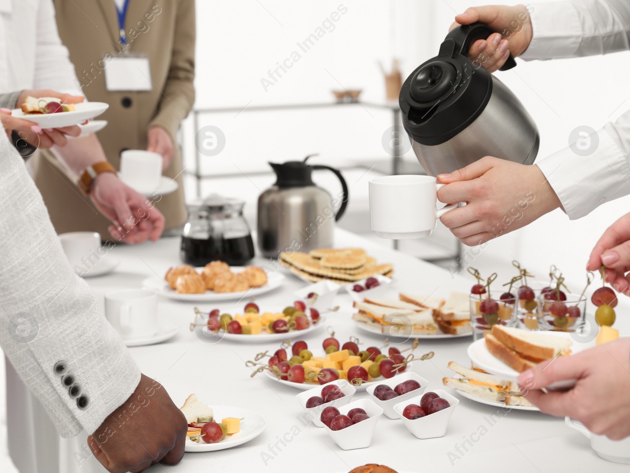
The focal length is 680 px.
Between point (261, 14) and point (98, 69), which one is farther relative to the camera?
point (261, 14)

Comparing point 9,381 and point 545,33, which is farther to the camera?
point 9,381

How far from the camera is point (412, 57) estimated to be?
5299mm

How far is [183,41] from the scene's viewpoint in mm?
2588

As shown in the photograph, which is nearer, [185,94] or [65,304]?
[65,304]

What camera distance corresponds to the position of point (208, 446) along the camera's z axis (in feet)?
2.93

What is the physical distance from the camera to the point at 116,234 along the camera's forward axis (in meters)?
2.10

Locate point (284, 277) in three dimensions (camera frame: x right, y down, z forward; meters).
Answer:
(-0.09, 0.12, 1.90)

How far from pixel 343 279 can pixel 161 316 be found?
0.48 meters

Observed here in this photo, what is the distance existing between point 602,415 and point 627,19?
3.70 ft

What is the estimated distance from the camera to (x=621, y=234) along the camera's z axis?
2.99 ft

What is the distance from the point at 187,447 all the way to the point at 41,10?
4.96ft

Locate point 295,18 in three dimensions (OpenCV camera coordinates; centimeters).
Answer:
(-15, -168, 520)

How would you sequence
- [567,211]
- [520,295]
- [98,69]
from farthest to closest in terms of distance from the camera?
[98,69], [520,295], [567,211]

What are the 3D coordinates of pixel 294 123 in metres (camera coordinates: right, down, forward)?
(-0.16, -0.91, 5.41)

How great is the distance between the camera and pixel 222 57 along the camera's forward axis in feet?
16.6

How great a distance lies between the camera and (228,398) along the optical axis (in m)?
1.09

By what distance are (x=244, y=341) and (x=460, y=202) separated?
555mm

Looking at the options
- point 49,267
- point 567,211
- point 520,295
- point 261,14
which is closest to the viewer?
point 49,267

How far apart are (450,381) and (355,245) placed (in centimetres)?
125

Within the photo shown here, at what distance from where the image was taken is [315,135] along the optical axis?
5491 mm

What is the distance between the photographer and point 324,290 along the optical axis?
1.57m

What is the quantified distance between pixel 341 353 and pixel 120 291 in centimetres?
55
